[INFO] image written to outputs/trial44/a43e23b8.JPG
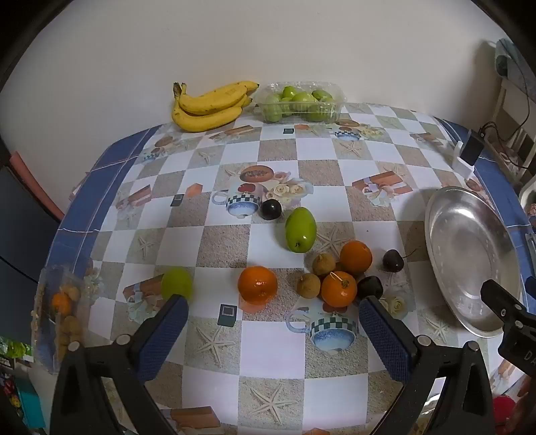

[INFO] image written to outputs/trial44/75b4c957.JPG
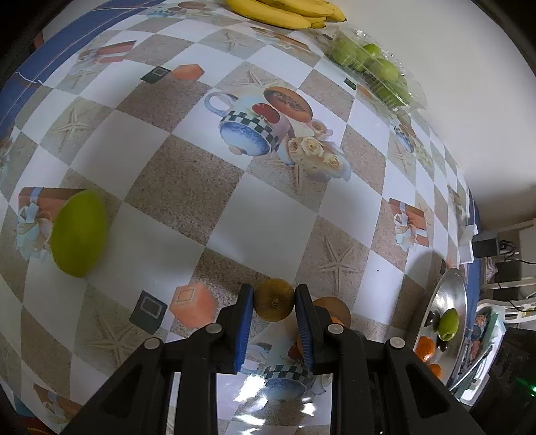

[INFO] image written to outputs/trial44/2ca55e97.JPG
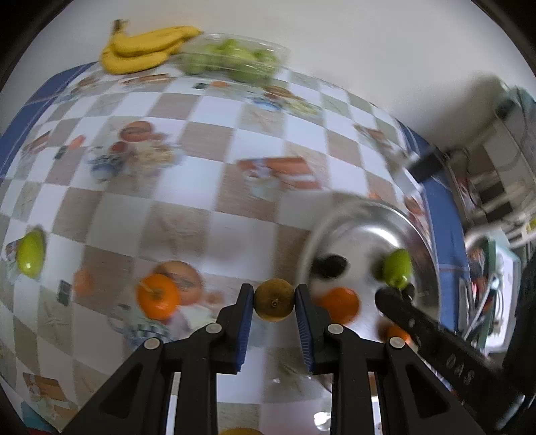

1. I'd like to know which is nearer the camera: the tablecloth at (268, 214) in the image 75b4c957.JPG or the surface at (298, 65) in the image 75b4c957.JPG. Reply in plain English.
Between the tablecloth at (268, 214) in the image 75b4c957.JPG and the surface at (298, 65) in the image 75b4c957.JPG, the one that comes first in depth is the tablecloth at (268, 214) in the image 75b4c957.JPG.
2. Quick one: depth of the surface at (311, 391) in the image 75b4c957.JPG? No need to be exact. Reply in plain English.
The camera sees the surface at (311, 391) in the image 75b4c957.JPG at a depth of 140mm.
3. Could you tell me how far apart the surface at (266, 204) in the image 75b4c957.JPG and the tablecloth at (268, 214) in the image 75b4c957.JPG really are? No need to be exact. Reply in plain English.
The 3D distance between the surface at (266, 204) in the image 75b4c957.JPG and the tablecloth at (268, 214) in the image 75b4c957.JPG comes to 7mm.
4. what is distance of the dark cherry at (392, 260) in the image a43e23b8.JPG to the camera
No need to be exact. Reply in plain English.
The dark cherry at (392, 260) in the image a43e23b8.JPG lies at roughly 203mm from the camera.
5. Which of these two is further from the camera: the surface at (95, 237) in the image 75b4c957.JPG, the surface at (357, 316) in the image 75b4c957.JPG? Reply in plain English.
Comparing how far the surface at (95, 237) in the image 75b4c957.JPG and the surface at (357, 316) in the image 75b4c957.JPG are from the camera, the farther is the surface at (357, 316) in the image 75b4c957.JPG.
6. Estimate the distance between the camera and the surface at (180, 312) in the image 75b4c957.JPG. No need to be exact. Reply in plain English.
From where the picture was taken, the surface at (180, 312) in the image 75b4c957.JPG is about 117mm away.
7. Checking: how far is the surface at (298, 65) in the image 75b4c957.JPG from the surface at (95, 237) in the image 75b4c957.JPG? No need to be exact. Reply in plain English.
From the surface at (298, 65) in the image 75b4c957.JPG to the surface at (95, 237) in the image 75b4c957.JPG it is 268mm.
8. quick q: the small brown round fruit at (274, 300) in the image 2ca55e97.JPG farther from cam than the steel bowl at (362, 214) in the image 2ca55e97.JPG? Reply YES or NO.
NO
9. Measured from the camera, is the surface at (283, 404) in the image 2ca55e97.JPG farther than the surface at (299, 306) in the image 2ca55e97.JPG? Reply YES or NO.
YES
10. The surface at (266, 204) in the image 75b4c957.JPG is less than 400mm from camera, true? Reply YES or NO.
YES
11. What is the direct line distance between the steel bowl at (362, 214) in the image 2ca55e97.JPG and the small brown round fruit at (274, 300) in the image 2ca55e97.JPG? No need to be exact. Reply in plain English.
The estimated distance from the small brown round fruit at (274, 300) in the image 2ca55e97.JPG to the steel bowl at (362, 214) in the image 2ca55e97.JPG is 170mm.
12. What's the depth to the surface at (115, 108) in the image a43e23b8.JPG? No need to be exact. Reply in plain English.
Relative to the camera, the surface at (115, 108) in the image a43e23b8.JPG sits at a depth of 420mm.
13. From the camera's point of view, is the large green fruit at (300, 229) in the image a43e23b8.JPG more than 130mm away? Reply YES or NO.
YES
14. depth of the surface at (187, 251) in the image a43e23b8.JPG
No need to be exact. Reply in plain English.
Judging by eye, the surface at (187, 251) in the image a43e23b8.JPG is 261mm from the camera.
